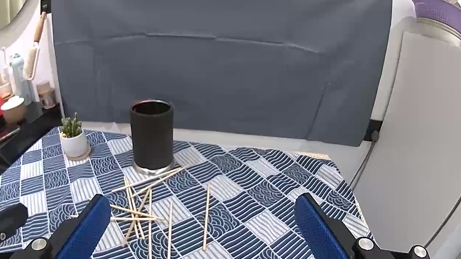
The distance between the lens and the pale chopstick located at (207, 184) is 54.7 cm.
The estimate for the length of the black cup located at (151, 117) is 18.8 cm.
The black cup located at (151, 117) has a width of 10.0 cm.
